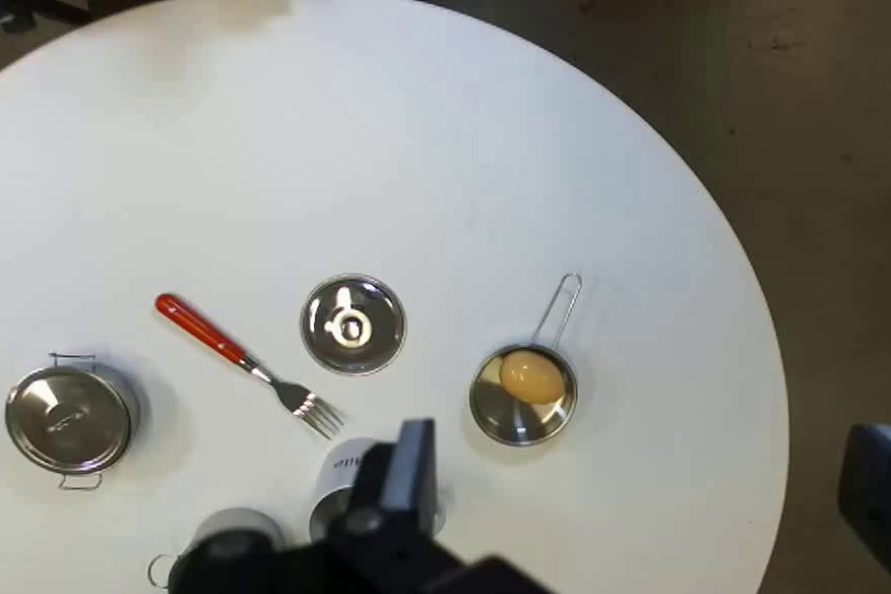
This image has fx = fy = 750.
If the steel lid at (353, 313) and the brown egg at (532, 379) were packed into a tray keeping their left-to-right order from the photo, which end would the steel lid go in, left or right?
left

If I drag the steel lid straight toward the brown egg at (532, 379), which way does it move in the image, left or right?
right

